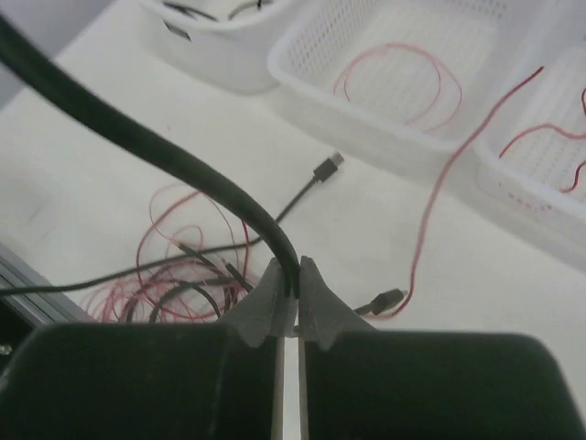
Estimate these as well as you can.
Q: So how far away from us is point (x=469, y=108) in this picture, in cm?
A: 48.7 centimetres, roughly.
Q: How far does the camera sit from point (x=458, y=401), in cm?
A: Depth: 3.0 centimetres.
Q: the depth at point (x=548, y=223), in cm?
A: That's 41.0 centimetres.
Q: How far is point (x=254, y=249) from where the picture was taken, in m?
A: 0.459 metres, roughly.
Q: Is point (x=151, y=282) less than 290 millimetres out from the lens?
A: No
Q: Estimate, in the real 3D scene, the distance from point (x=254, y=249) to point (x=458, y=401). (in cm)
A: Roughly 43.5 centimetres.
